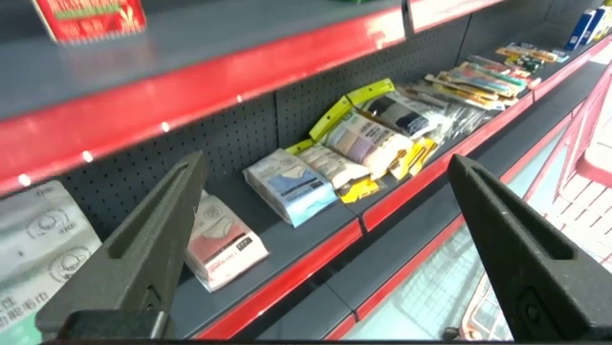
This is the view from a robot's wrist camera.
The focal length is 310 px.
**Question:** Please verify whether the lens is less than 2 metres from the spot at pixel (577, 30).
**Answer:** Yes

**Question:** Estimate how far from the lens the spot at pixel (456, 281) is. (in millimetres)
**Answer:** Somewhere near 1090 millimetres.

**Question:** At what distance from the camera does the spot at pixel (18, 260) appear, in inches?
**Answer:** That's 17.9 inches.

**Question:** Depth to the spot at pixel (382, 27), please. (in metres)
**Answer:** Roughly 0.371 metres.

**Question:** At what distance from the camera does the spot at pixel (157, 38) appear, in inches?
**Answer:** About 11.6 inches.

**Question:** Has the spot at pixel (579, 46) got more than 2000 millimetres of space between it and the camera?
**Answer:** No

